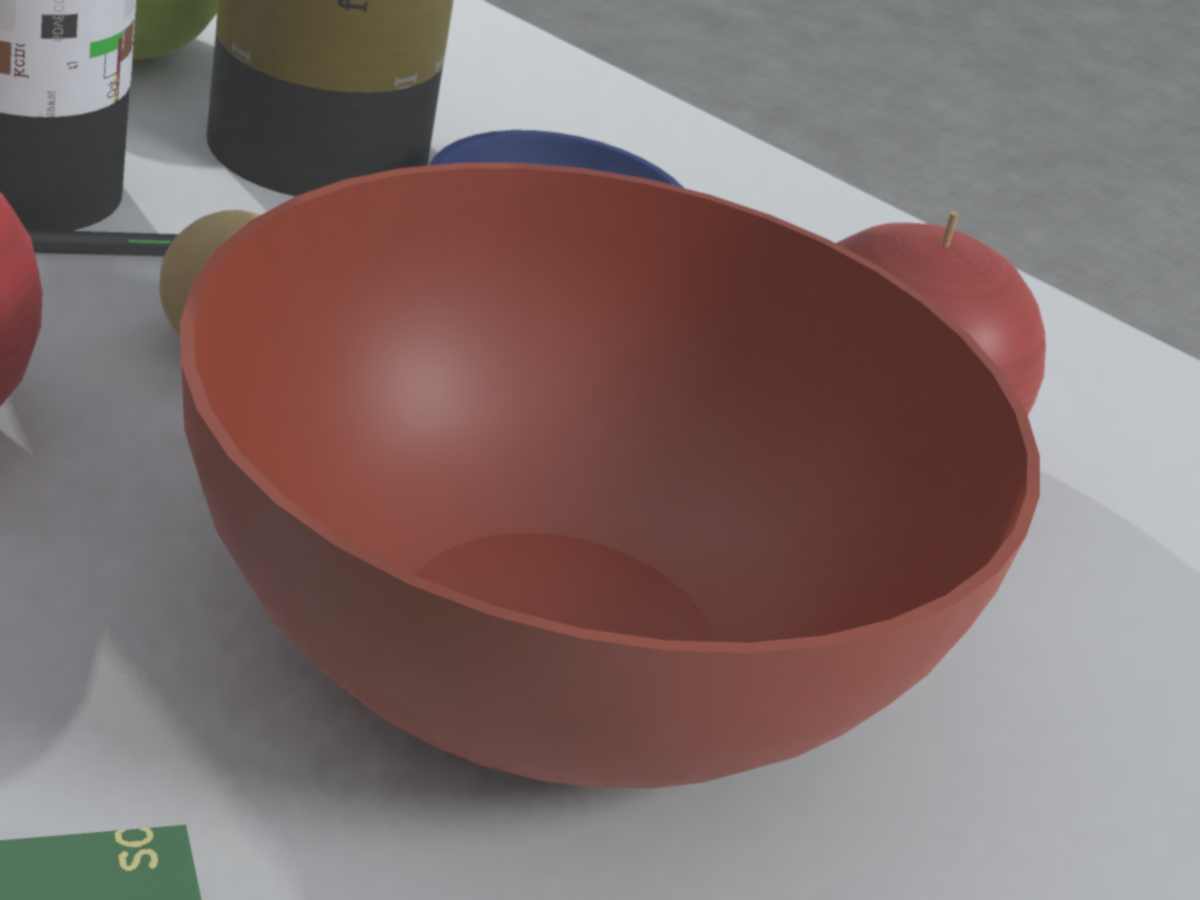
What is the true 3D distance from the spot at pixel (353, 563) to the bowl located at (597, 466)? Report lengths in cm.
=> 17.1 centimeters
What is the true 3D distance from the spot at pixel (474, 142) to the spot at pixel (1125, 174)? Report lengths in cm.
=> 187.9 centimeters
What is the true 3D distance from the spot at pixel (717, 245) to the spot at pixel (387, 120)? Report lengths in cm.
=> 16.4 centimeters
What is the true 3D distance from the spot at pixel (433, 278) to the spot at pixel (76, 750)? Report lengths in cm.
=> 16.3 centimeters
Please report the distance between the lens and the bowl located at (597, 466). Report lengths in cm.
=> 58.2 centimeters
